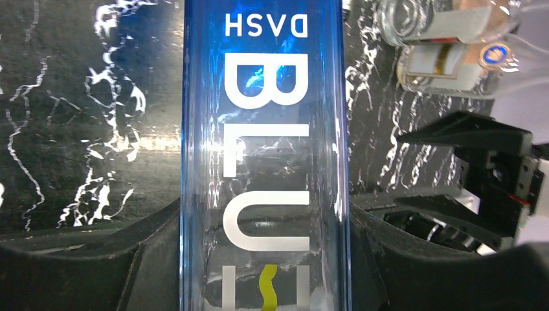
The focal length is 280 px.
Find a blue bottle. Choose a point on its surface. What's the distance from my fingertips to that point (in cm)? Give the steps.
Where the fingertips would meet: pixel (265, 191), depth ≈ 14.9 cm
Blue bottle: pixel (265, 260), depth ≈ 9.3 cm
Ahead = object depth - fingertip depth = 9.3 - 14.9 = -5.6 cm
Right of the fingertips ≈ 0.1 cm
Down from the fingertips ≈ 1.7 cm
Total distance = √(ahead² + right² + down²) = √((-5.6)² + 0.1² + 1.7²) = 5.9 cm
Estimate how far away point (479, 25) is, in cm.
36.2
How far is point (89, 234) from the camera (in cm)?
29.7
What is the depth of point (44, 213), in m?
0.271
